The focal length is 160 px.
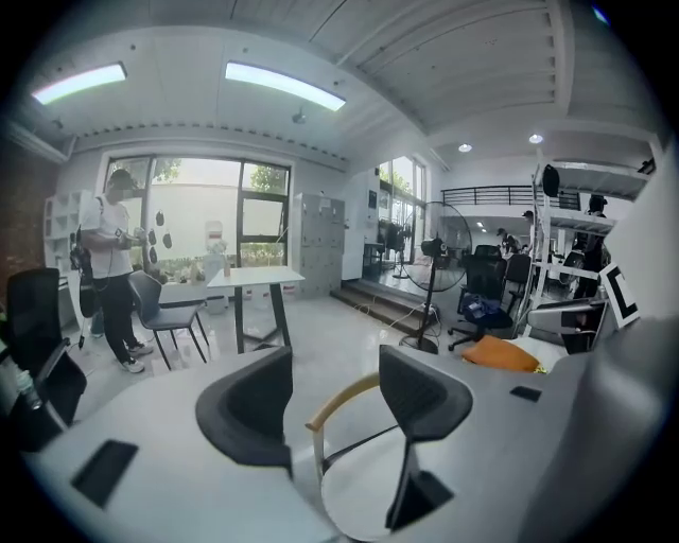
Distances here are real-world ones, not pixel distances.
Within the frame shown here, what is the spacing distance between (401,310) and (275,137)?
162.36 inches

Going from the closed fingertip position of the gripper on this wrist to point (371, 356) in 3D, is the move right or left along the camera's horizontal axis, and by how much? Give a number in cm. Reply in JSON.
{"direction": "right", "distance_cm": 33.7}

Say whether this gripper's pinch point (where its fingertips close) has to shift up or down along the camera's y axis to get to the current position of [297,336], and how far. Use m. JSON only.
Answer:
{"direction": "down", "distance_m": 0.847}

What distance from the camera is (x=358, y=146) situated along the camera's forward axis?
3050mm

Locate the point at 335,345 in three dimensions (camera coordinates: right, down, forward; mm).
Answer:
(-59, 946, 1840)

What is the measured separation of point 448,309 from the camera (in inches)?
93.28

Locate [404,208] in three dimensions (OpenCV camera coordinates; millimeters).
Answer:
(2654, -2441, 6232)

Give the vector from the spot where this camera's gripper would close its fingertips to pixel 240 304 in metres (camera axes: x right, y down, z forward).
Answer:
(-0.971, 0.310, 1.277)

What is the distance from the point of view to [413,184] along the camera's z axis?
21.005ft

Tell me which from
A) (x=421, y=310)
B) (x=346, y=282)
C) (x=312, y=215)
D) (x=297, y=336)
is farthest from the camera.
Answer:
(x=346, y=282)

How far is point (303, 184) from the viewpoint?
11.261 ft

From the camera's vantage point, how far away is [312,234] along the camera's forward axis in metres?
3.18

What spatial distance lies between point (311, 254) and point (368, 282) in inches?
61.11

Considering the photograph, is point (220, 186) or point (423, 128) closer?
point (423, 128)

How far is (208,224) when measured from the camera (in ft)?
7.36

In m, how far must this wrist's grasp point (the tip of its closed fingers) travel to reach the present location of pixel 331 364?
1.68

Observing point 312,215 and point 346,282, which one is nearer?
point 312,215

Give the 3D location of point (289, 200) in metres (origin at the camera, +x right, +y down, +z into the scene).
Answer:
(-1.200, -1.545, 3.519)

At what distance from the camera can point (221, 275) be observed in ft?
4.58

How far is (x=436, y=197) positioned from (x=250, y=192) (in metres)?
8.36

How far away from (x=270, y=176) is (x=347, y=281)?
310.1cm

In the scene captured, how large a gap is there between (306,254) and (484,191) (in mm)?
8857

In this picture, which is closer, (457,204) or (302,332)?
(302,332)

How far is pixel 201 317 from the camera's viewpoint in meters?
2.07

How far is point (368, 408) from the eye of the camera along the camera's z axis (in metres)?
0.99

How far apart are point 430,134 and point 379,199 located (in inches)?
113.65

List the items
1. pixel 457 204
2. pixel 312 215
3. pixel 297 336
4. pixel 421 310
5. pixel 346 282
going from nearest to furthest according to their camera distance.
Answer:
1. pixel 297 336
2. pixel 421 310
3. pixel 312 215
4. pixel 346 282
5. pixel 457 204
